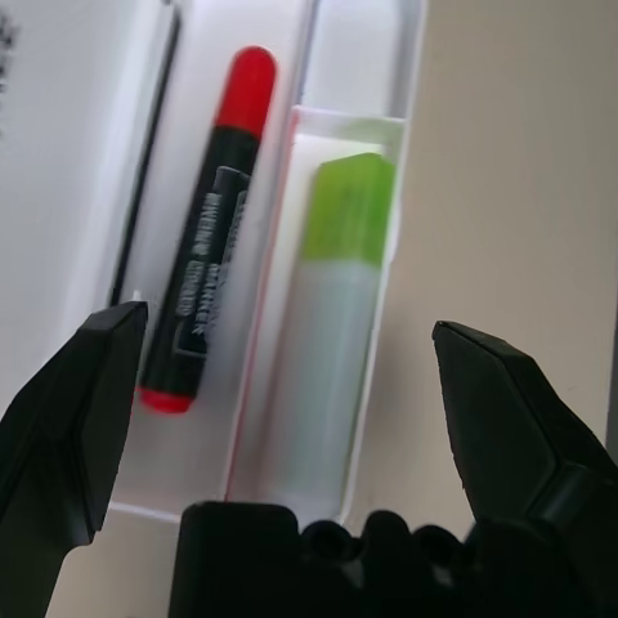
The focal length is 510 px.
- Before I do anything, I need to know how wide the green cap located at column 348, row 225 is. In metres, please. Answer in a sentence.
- The real-world width of the green cap located at column 348, row 225 is close to 0.026 m.
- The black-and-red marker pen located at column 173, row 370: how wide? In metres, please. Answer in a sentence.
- The physical width of the black-and-red marker pen located at column 173, row 370 comes out to 0.016 m.
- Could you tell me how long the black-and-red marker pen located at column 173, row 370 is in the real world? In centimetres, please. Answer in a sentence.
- The longest measurement of the black-and-red marker pen located at column 173, row 370 is around 12.6 cm.
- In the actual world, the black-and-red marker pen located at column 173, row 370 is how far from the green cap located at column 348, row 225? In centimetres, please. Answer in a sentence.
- The distance of the black-and-red marker pen located at column 173, row 370 from the green cap located at column 348, row 225 is about 6.9 cm.
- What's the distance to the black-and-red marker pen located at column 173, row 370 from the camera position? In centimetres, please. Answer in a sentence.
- In camera coordinates, the black-and-red marker pen located at column 173, row 370 has a depth of 15.5 cm.
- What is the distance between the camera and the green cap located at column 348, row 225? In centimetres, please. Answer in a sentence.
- The distance between the lens and the green cap located at column 348, row 225 is 15.5 cm.
